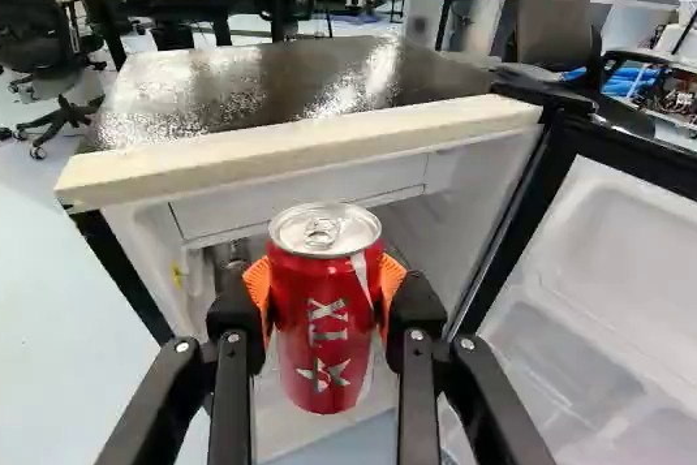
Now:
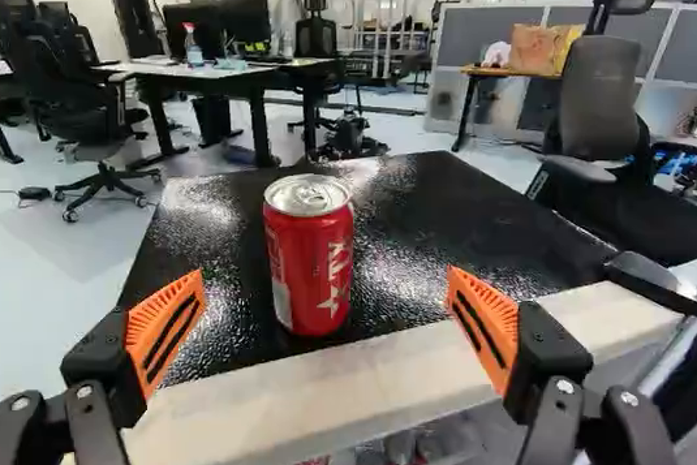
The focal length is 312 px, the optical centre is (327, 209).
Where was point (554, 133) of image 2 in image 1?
[512, 43]
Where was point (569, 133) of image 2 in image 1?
[525, 42]
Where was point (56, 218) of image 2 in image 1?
[23, 156]
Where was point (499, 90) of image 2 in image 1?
[474, 13]
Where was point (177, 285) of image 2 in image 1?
moved
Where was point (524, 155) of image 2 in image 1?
hidden
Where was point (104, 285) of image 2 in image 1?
hidden
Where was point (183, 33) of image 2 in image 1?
out of view
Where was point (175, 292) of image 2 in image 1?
moved
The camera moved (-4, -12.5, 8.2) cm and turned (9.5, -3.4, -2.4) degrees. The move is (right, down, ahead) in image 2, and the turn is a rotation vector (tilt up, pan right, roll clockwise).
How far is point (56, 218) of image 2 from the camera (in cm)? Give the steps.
Same point in image 1: (23, 156)
Lens distortion: small
With the camera's turn undone = (23, 156) rotated by (-9.5, 3.4, 2.4) degrees = (63, 198)
Parallax in y = 198 − 218 = -20 px
Pixels from centre = 198 − 209 = -11 px
Depth = (focal length × move down − pixels from centre × move ahead) / parallax = (312 × (-12.5) − (-11) × 8.2) / (-20) = (-3900 − (-90.2)) / (-20) = -3809.8 / (-20) = 190.5 cm
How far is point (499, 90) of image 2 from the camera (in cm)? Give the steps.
Same point in image 1: (474, 13)
Lens distortion: small
With the camera's turn undone = (474, 13) rotated by (-9.5, 3.4, 2.4) degrees = (491, 81)
Parallax in y = 81 − 90 = -9 px, too small to triangulate
Estimated depth ≈ 300.2 cm
